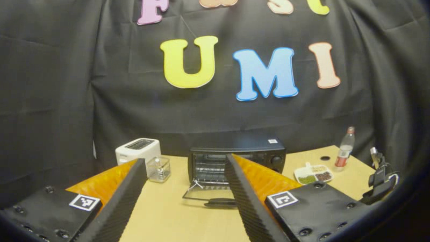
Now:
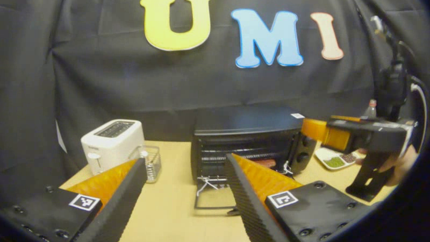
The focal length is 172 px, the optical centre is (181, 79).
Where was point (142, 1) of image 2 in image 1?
[161, 46]
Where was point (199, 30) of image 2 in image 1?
[206, 71]
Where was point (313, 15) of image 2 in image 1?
[310, 47]
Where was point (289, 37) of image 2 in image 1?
[285, 71]
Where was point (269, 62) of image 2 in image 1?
[265, 95]
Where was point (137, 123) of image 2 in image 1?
[156, 141]
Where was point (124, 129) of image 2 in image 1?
[146, 144]
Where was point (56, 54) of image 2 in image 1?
[95, 85]
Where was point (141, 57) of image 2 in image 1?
[161, 91]
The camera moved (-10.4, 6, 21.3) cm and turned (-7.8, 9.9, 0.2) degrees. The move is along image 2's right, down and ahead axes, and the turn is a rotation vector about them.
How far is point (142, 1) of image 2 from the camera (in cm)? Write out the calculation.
In image 1: (161, 46)
Lens distortion: too large to triangulate
Depth by eye ≈ 75.4 cm
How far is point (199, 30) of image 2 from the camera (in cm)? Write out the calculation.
In image 1: (206, 71)
Lens distortion: too large to triangulate
Depth by eye ≈ 74.4 cm
